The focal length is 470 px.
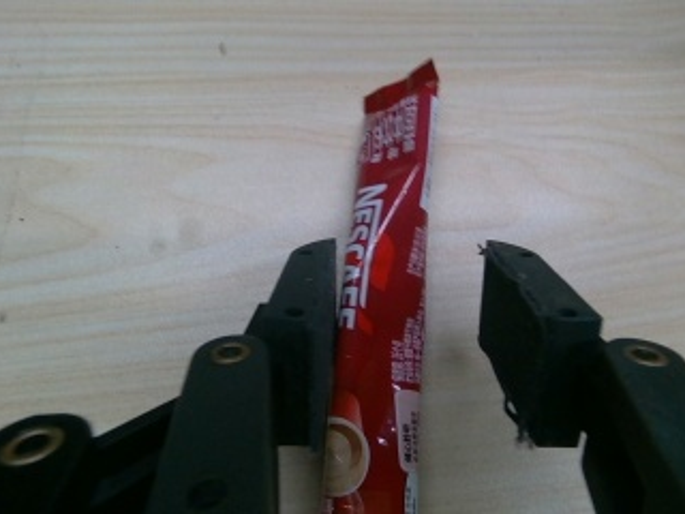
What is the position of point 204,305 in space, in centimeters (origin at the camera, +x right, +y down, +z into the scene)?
(-3.4, 1.2, 11.9)

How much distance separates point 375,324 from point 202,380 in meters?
0.04

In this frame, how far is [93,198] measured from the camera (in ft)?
0.43

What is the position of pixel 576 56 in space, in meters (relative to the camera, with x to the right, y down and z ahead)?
(0.082, -0.070, 0.156)

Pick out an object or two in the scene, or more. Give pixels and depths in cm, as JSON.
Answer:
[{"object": "red coffee stick", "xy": [384, 290], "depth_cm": 9.3}]

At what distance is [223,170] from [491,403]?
9.6 cm

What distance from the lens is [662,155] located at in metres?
0.14

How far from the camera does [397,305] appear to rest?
3.69 inches

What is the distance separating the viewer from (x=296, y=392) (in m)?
0.08

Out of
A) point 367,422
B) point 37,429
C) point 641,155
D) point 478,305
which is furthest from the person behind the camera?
point 641,155

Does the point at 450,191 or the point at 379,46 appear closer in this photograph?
the point at 450,191

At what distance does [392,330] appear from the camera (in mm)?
93

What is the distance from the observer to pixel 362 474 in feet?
0.27

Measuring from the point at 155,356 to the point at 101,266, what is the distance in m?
0.03

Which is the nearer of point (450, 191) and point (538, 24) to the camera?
point (450, 191)

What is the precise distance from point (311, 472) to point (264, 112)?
103 millimetres

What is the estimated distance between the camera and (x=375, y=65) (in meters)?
0.15

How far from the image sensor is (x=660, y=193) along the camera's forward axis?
133 millimetres
